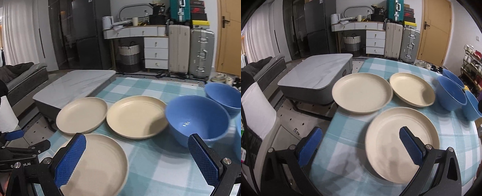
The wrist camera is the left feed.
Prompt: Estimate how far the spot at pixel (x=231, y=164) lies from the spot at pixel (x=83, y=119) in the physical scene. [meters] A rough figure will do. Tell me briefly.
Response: Close to 0.43 metres.

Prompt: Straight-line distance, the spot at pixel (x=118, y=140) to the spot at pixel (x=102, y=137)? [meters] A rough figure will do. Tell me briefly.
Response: Around 0.05 metres, point to point.

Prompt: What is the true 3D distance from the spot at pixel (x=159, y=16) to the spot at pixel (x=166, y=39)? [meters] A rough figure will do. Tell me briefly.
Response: Just about 0.35 metres.

